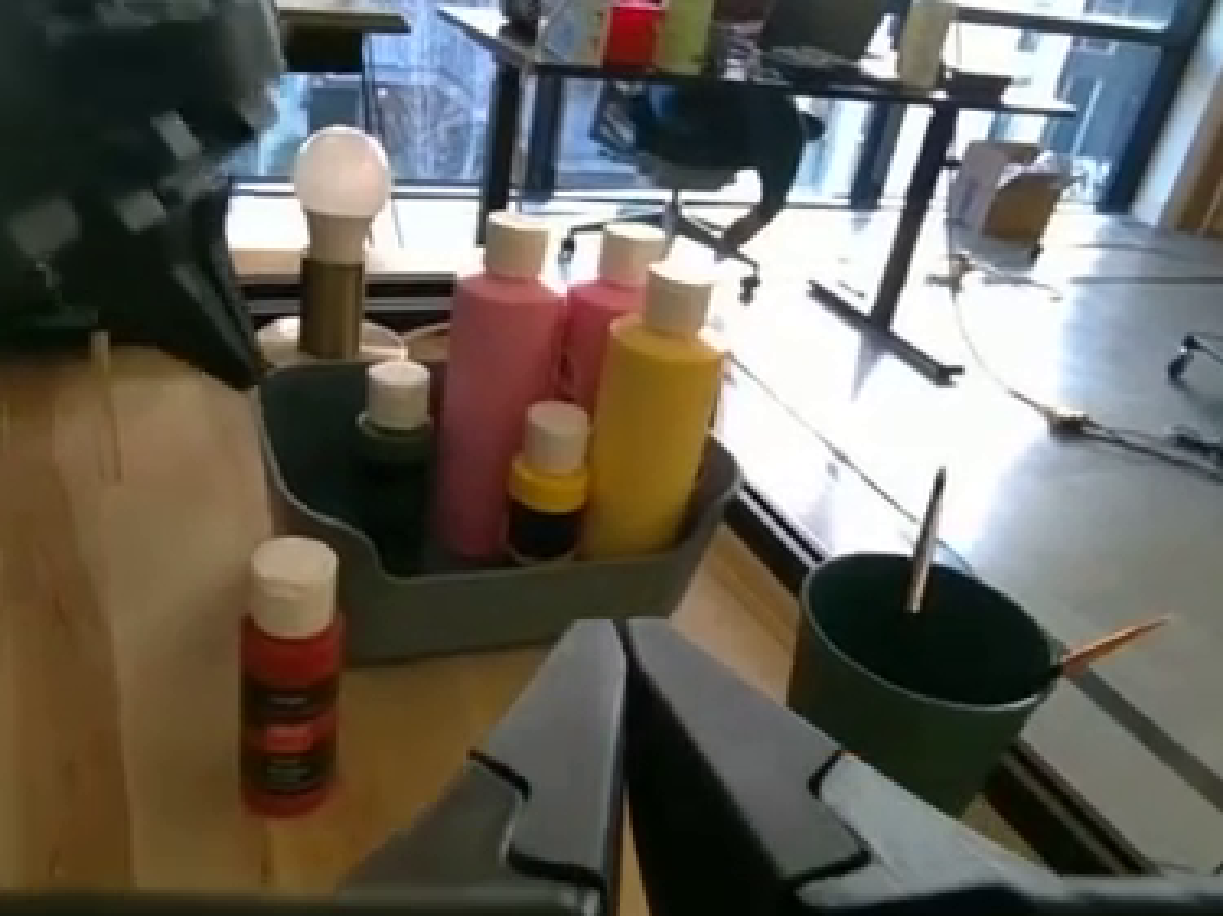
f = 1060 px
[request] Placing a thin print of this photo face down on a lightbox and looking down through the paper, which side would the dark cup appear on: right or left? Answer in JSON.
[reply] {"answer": "left"}
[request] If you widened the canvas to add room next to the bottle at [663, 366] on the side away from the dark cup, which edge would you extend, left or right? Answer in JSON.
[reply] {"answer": "left"}
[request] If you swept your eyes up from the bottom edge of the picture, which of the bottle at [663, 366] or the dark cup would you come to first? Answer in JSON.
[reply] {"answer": "the dark cup"}
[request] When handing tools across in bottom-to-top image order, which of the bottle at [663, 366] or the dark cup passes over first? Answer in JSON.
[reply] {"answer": "the dark cup"}
